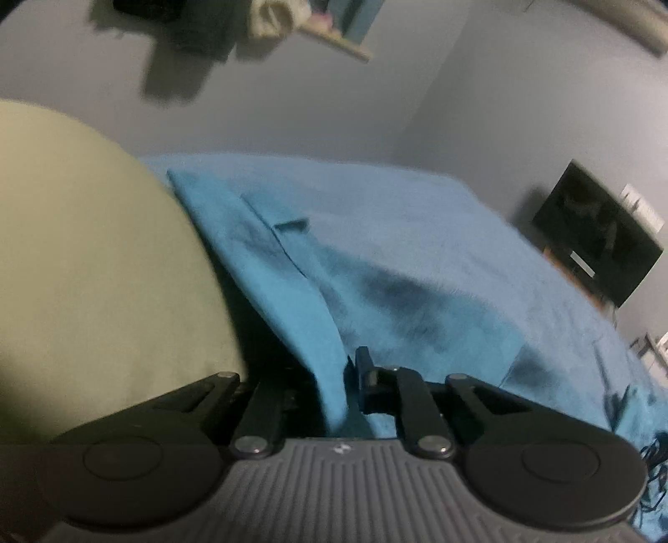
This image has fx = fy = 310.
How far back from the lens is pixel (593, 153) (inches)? 51.3 in
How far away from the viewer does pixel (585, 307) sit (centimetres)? 73.7 cm
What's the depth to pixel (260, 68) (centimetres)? 117.7 cm
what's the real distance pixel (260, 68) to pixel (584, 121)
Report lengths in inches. 74.7 in
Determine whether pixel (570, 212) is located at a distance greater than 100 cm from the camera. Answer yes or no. yes
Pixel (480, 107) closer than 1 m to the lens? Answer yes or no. no
